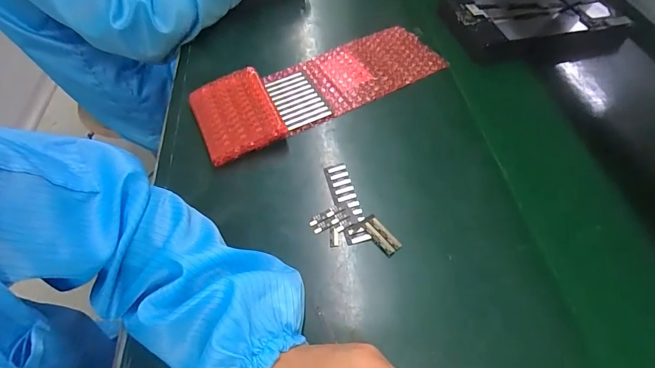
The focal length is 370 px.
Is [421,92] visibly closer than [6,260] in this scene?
No

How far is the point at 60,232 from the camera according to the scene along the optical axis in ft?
0.834

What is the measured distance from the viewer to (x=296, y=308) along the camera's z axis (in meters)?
0.289

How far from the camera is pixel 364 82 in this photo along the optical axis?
1.609 ft

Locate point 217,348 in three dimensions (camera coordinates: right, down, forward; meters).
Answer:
(-0.073, 0.109, 0.243)

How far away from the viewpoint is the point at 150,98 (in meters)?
0.740

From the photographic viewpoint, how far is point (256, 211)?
0.382 metres

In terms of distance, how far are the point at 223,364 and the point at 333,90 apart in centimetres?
35.3

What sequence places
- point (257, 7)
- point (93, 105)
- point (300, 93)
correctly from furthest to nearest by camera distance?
point (93, 105)
point (257, 7)
point (300, 93)

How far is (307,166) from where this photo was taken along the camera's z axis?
418mm

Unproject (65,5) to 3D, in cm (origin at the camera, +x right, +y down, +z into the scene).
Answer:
(-36.6, -25.0, 51.2)

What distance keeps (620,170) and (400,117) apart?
983 millimetres

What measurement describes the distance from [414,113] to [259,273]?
0.952ft

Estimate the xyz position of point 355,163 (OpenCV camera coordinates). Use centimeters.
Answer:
(3.1, -2.4, 41.1)

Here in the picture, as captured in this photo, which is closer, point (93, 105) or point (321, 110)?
point (321, 110)

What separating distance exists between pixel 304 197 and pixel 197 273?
14.8cm

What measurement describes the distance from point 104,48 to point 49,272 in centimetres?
43.6

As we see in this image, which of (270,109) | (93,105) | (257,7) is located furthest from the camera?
(93,105)

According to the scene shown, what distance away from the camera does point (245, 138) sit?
42.1cm

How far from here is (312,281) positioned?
0.339m

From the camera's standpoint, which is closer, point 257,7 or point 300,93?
point 300,93

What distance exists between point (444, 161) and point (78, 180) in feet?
1.167

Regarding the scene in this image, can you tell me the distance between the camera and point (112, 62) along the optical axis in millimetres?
673
